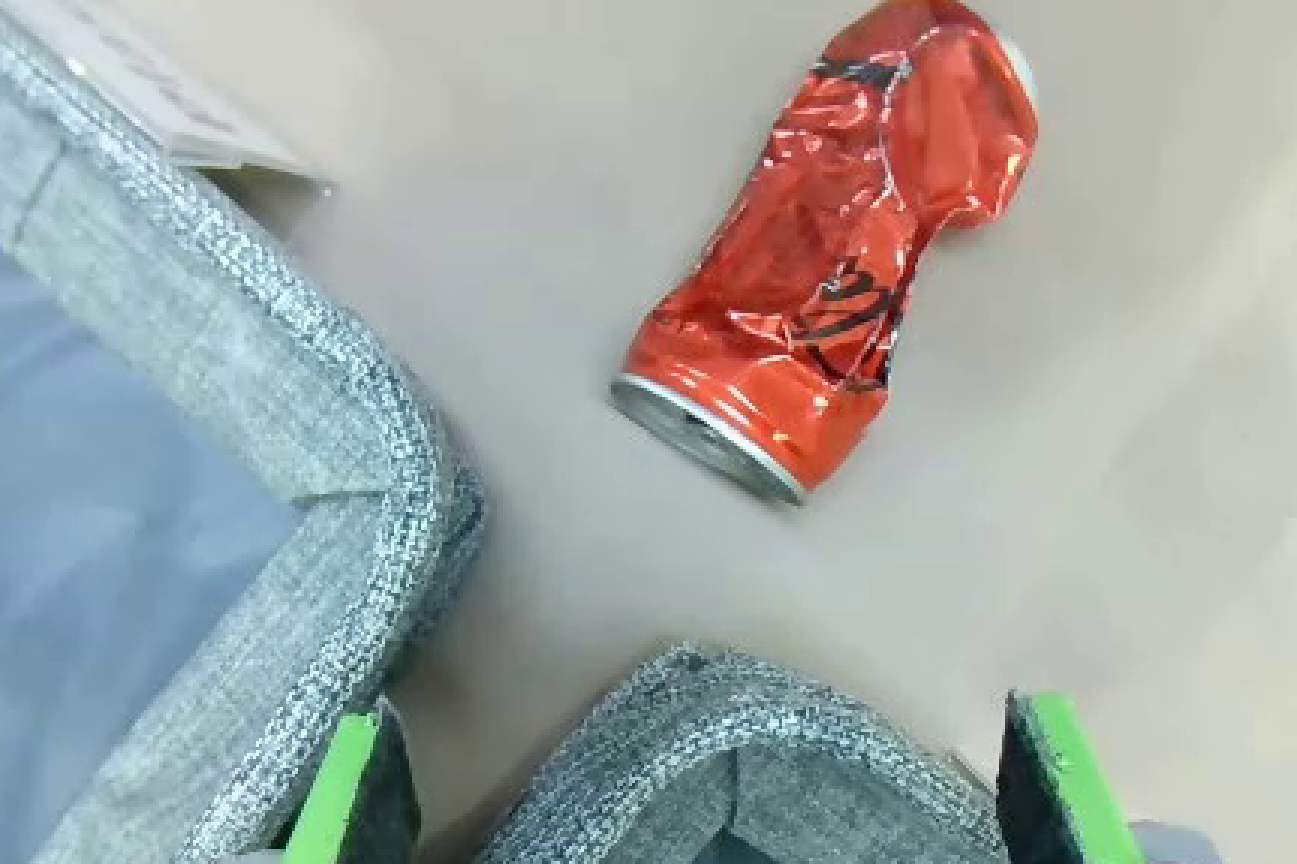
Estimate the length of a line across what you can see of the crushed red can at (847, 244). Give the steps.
Real size ≈ 4.5 cm
Edges: (747, 179), (911, 286)
Apparent size = √((911 - 747)² + (286 - 179)²) = 196 px
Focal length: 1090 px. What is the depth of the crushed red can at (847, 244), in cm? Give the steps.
Distance from the camera = focal length · real size / apparent size = 1090 · 4.5 / 196 = 25.0 cm
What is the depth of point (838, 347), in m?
0.23
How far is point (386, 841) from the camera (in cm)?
13.0
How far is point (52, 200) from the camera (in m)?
0.22
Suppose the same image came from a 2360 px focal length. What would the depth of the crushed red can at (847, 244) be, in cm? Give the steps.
Distance from the camera = focal length · real size / apparent size = 2360 · 4.5 / 196 = 54.2 cm
